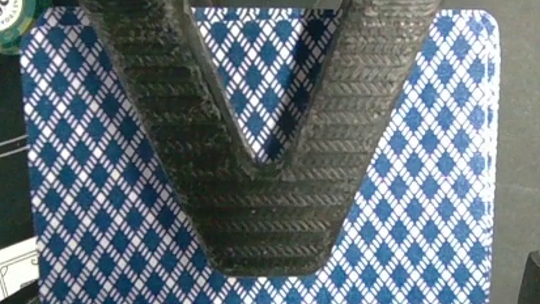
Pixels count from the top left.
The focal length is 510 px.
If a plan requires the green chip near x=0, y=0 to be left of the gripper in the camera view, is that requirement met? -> yes
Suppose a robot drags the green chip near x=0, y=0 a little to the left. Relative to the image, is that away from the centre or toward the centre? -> away from the centre
